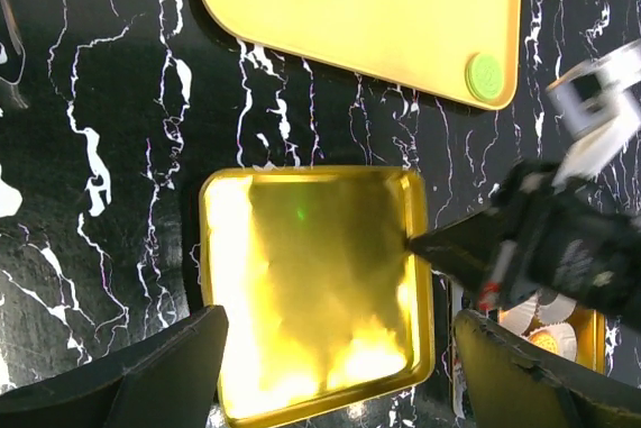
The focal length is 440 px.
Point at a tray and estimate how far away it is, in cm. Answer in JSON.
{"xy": [320, 289], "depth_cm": 33.8}
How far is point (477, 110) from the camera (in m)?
0.427
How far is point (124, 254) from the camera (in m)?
0.274
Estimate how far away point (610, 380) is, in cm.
8.7
